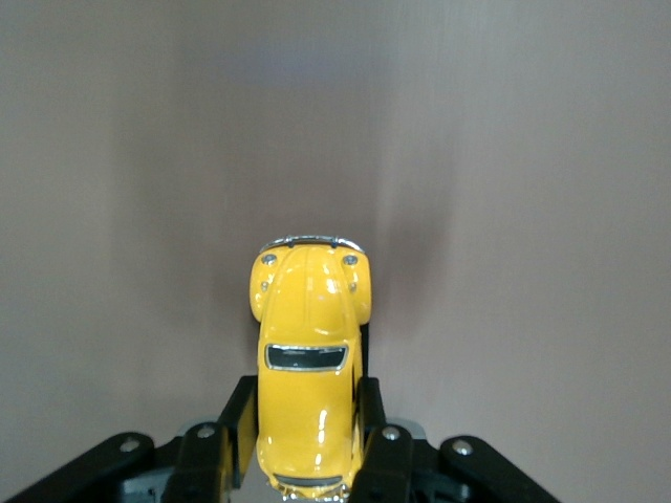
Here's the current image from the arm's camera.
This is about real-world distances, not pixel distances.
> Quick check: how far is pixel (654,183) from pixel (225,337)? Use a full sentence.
The vector from pixel (654,183) to pixel (225,337) has a length of 7.4 inches.
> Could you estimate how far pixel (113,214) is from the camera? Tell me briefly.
Pixel (113,214) appears at a camera distance of 6.7 inches.
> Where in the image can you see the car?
(310,368)
